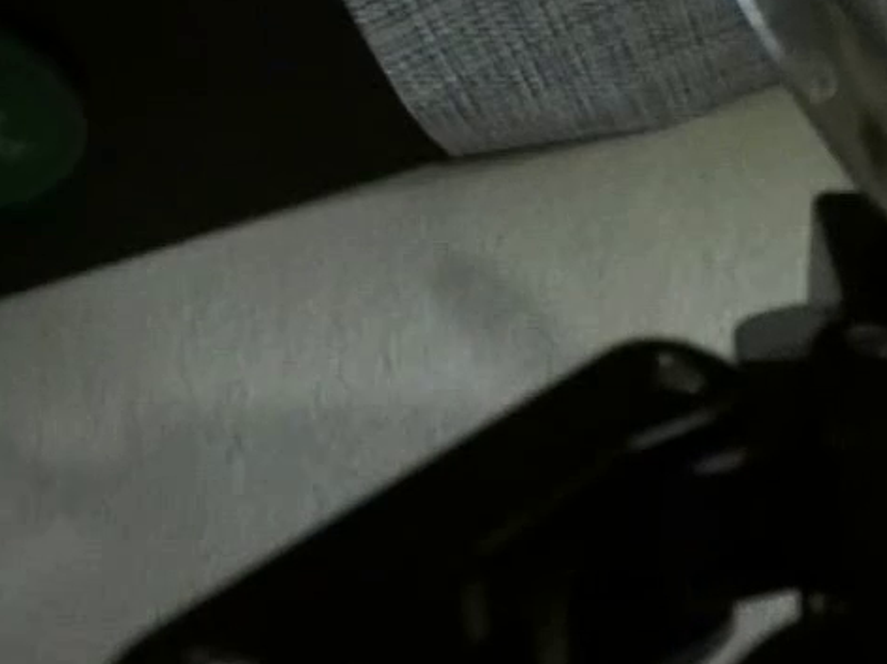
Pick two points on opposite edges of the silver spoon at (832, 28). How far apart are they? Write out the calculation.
Actual size ≈ 1.3 cm
Opposite edges: (774, 62), (872, 5)
Size in pixels = √((872 − 774)² + (62 − 5)²) = 113 px
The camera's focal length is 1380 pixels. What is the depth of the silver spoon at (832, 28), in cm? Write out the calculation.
Distance = focal length × actual size ÷ size in pixels = 1380 × 1.3 ÷ 113 = 15.9 cm
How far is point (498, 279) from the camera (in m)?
0.447
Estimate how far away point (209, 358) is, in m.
0.459
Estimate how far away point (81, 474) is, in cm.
44.9
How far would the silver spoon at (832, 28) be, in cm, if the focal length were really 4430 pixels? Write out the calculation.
Distance = focal length × actual size ÷ size in pixels = 4430 × 1.3 ÷ 113 = 51.0 cm
